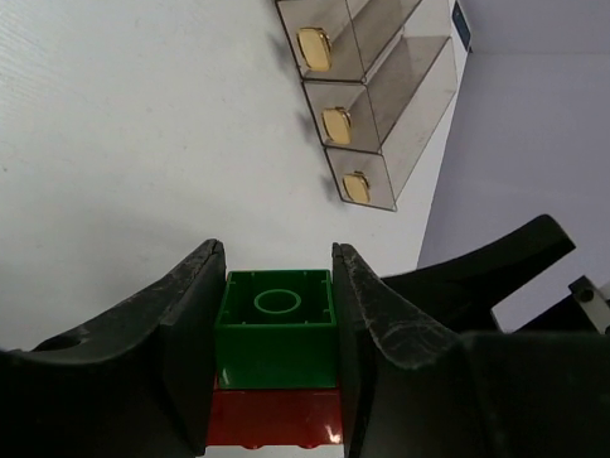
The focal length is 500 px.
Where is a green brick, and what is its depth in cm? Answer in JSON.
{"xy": [276, 326], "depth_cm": 12.2}
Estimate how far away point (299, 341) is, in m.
0.123
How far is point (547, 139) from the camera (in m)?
0.798
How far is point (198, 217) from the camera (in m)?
0.378
